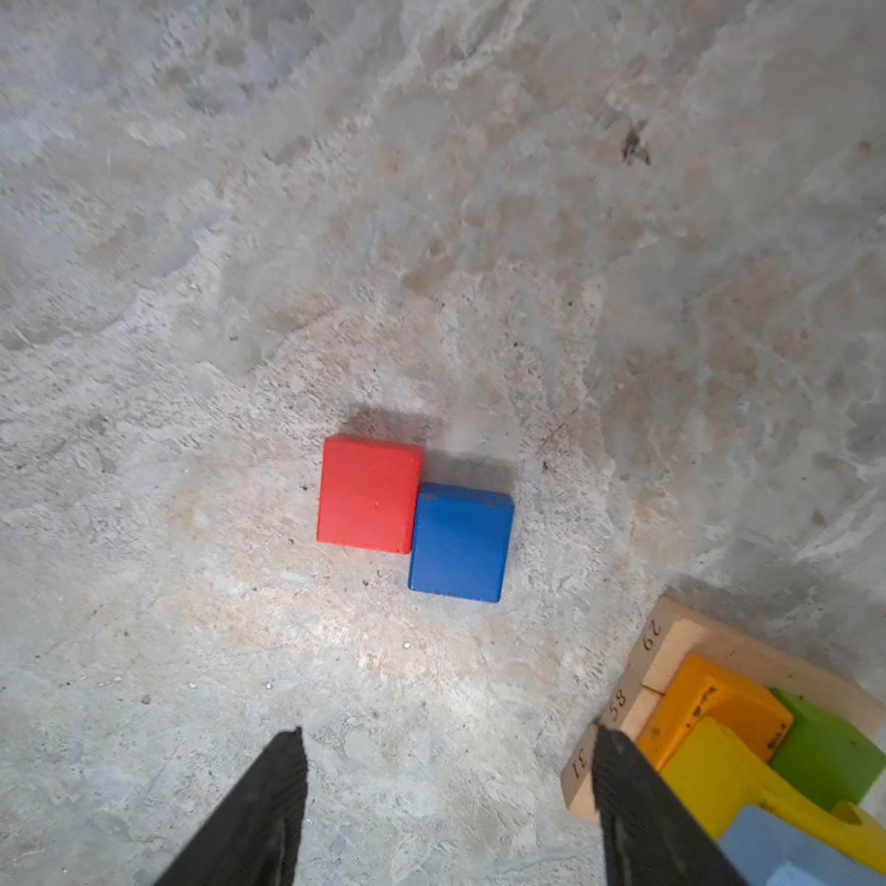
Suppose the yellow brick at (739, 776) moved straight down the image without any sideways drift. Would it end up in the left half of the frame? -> no
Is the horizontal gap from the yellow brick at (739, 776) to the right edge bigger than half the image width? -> no
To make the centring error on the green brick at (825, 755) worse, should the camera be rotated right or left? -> left
